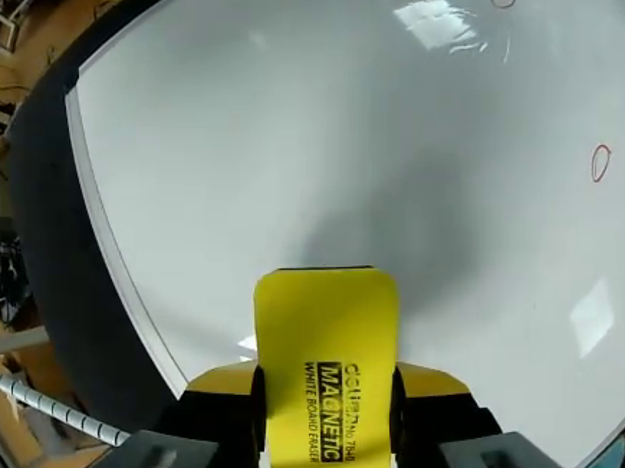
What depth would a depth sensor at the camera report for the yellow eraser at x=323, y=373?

9.1 cm

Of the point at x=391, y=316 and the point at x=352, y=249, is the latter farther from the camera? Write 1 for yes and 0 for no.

1

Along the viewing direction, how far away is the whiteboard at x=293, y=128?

17.1 cm

